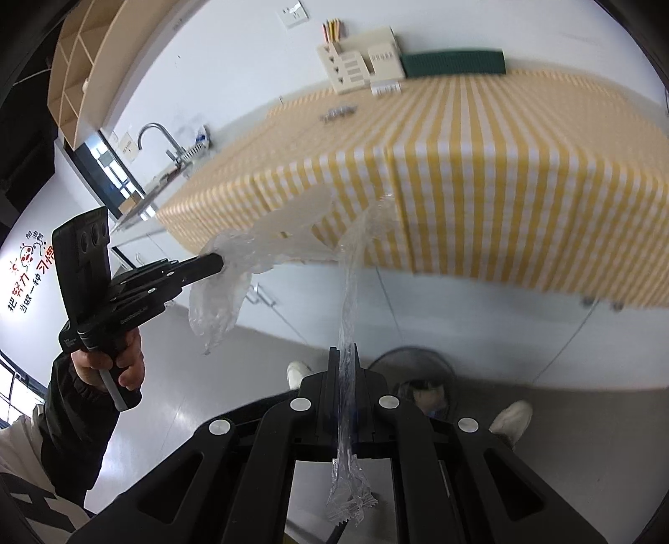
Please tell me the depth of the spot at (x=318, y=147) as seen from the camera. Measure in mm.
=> 282 mm
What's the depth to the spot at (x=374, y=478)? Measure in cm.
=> 64.3 cm
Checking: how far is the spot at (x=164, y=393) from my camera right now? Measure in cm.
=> 122.1 cm
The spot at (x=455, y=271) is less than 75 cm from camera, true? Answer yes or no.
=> Yes
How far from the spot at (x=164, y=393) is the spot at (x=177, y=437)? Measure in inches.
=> 13.2 in
